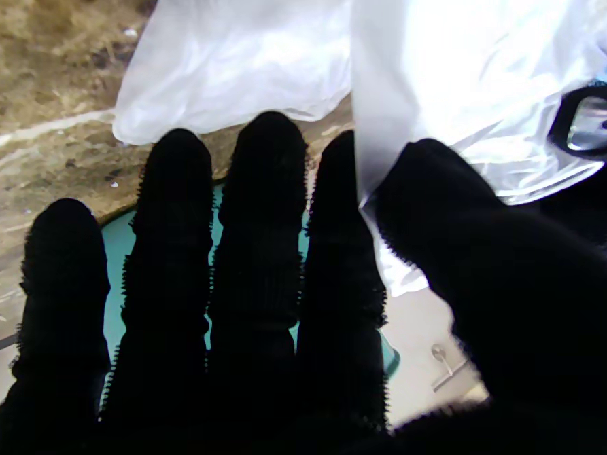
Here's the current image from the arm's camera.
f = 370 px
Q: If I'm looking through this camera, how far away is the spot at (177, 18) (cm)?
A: The spot at (177, 18) sits about 8.9 centimeters away.
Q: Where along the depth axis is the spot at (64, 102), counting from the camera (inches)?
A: The spot at (64, 102) sits about 3.7 inches away.
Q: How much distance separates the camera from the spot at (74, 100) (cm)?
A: About 9.6 centimeters.
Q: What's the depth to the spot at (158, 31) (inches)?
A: Around 3.5 inches.
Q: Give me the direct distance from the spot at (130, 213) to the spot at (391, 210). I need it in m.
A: Around 0.155 meters, point to point.
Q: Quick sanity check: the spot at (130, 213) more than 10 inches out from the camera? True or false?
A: False
